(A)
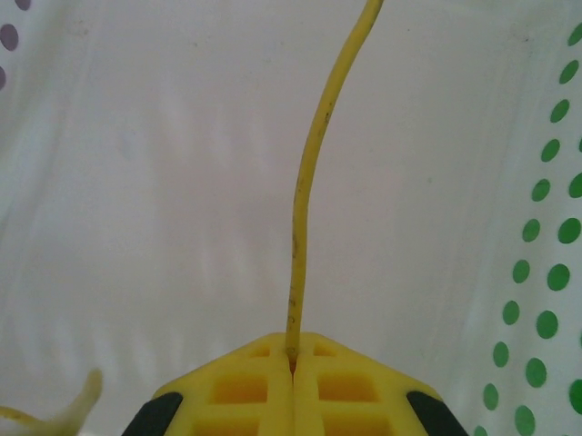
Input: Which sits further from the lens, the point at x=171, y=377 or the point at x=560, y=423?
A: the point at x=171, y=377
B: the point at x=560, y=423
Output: A
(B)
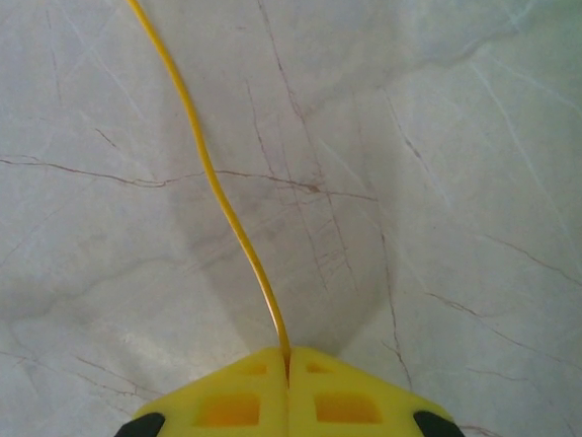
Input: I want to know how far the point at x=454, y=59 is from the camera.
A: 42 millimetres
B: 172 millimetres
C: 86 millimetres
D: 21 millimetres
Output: C
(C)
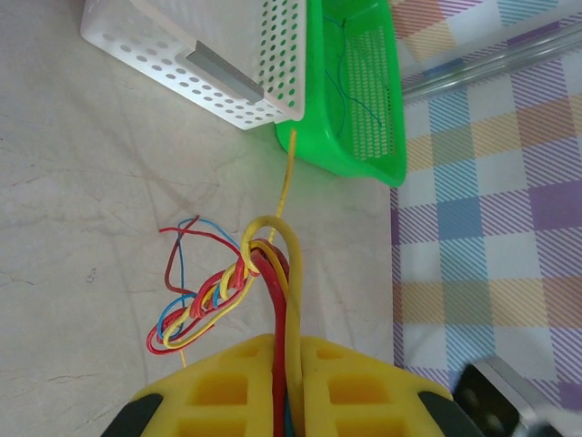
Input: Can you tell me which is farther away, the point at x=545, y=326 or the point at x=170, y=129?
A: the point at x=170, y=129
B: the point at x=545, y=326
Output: B
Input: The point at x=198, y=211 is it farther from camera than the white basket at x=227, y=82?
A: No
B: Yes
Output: B
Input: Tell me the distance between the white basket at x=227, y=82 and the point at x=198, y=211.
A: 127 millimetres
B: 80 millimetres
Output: A
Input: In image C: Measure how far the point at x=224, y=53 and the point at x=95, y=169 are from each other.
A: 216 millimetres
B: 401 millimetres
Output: A
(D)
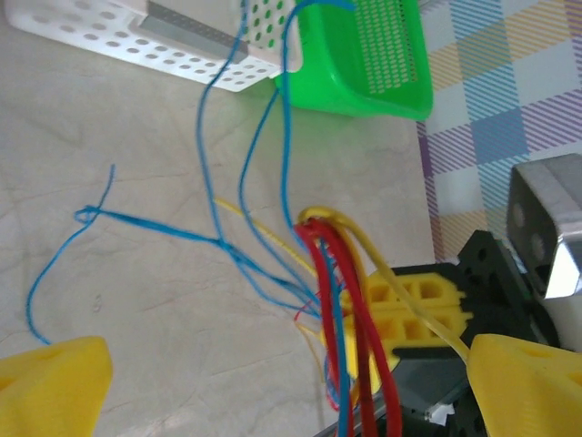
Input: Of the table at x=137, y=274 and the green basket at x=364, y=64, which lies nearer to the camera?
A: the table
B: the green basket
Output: A
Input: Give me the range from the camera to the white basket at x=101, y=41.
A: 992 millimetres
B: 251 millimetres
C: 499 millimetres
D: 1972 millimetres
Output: B
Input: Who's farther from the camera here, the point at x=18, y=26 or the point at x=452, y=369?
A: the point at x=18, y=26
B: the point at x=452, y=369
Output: A
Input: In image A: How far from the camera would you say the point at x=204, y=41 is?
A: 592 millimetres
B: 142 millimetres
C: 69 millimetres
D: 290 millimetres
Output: B
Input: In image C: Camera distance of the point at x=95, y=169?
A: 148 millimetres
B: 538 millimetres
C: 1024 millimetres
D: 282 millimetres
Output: D
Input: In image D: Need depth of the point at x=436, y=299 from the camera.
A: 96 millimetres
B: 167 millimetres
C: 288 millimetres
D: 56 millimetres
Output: B
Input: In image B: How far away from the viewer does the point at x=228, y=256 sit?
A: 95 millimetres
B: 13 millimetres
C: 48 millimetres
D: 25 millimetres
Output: A
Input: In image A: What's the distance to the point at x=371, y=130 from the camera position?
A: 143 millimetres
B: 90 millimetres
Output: A
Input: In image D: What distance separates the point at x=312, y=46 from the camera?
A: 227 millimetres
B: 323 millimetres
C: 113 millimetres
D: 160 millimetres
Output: B
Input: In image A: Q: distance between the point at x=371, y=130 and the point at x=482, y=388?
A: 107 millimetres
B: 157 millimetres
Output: A
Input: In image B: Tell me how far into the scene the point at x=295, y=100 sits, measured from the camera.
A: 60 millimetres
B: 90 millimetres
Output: B
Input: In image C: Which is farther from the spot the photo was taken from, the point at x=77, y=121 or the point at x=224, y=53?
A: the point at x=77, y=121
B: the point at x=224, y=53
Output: B
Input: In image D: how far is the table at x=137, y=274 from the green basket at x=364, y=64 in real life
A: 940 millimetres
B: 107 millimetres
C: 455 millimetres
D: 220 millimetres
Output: C
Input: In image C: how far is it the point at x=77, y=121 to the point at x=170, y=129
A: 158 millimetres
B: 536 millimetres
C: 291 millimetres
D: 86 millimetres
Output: D
